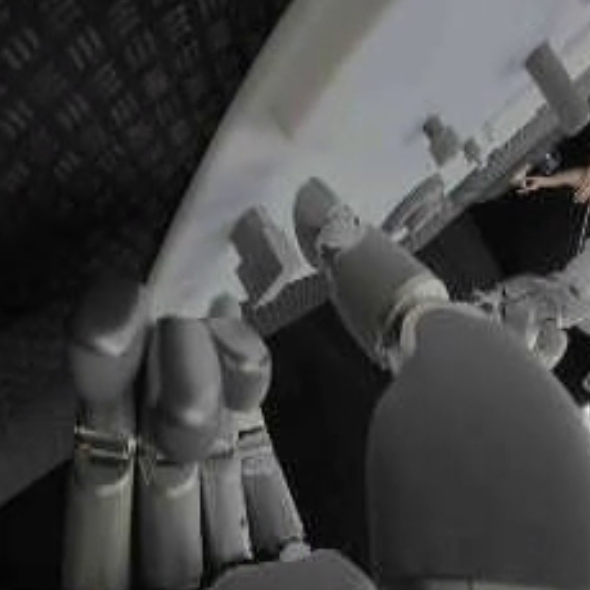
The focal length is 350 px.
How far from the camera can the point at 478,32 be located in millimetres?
88

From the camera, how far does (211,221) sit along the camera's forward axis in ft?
0.39

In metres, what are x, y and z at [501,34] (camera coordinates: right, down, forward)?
(0.069, -0.075, 0.096)

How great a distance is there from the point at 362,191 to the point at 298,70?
0.12 metres

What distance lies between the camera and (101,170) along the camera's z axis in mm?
77

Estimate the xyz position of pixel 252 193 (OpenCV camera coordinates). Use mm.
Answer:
(-15, -28, 120)

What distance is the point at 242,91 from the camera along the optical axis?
8.6 centimetres

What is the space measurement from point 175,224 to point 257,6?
6.1 cm

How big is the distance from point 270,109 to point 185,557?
3.76 inches

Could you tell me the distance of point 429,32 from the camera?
7.7cm

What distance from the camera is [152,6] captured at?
5.6 cm

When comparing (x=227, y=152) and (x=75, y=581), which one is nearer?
(x=75, y=581)

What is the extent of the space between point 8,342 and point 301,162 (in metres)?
0.11

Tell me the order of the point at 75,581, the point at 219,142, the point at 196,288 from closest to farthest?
1. the point at 75,581
2. the point at 219,142
3. the point at 196,288

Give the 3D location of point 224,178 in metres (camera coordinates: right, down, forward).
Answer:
(-0.021, -0.028, 0.102)

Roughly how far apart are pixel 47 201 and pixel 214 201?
0.164ft

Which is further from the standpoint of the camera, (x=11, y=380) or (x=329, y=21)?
(x=11, y=380)

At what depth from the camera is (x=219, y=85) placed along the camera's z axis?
0.08 metres

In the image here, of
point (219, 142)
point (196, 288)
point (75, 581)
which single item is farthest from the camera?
point (196, 288)

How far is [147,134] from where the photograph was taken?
0.261 feet

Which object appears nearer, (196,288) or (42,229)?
(42,229)

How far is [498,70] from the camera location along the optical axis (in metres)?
0.12

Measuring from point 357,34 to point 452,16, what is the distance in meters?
0.03
